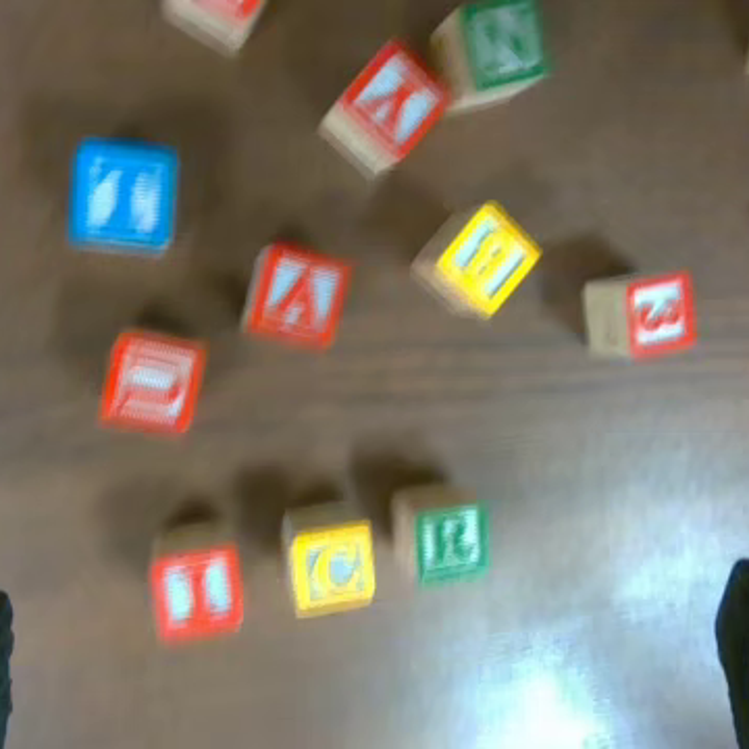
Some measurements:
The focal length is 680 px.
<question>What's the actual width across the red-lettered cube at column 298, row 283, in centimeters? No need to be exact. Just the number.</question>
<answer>3</answer>
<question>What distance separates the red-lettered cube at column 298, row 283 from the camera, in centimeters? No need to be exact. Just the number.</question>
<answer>24</answer>
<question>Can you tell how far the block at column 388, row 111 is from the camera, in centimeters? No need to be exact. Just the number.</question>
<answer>24</answer>
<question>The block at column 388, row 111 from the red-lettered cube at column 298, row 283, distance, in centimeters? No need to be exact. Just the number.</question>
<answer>7</answer>
